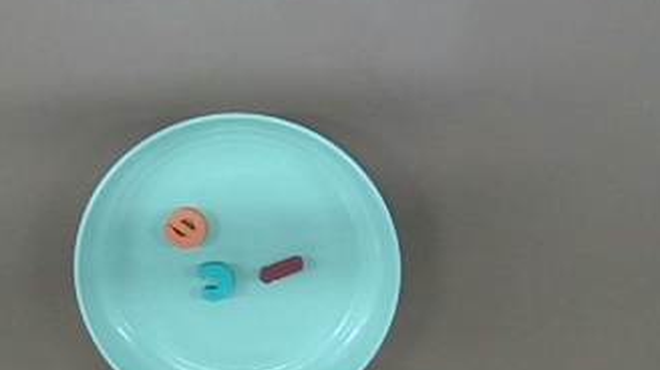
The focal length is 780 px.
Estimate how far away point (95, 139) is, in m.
0.488
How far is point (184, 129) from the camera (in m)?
0.462
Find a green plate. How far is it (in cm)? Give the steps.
Position in the image: (268, 352)
Edge pixels: (75, 268), (399, 268)
Apparent size = 399 − 75 = 324 px
Actual size ≈ 19.6 cm
Distance = focal length × actual size ÷ apparent size = 780 × 19.6 ÷ 324 = 47.2 cm
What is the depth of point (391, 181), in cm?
48.5
